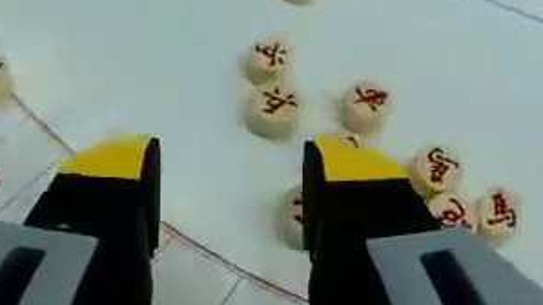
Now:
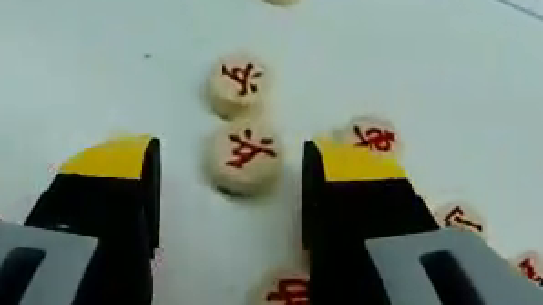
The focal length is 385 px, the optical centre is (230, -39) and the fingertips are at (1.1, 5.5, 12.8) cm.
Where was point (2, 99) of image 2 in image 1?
[83, 77]
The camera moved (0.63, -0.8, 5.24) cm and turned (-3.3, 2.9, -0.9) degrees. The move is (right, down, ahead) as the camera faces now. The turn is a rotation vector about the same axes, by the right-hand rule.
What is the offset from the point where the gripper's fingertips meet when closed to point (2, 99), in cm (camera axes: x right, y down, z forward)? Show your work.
Match in image 1: (83, 77)
Lens distortion: too large to triangulate
Estimated depth ≈ 13.4 cm
Right of the camera ≈ -9.6 cm
Down from the camera ≈ 5.8 cm
Offset = (right, down, depth) - fingertips = (-9.6, 5.8, 13.4) - (1.1, 5.5, 12.8) = (-10.7, 0.3, 0.6) cm
If I closed now, would that point be between the fingertips? no
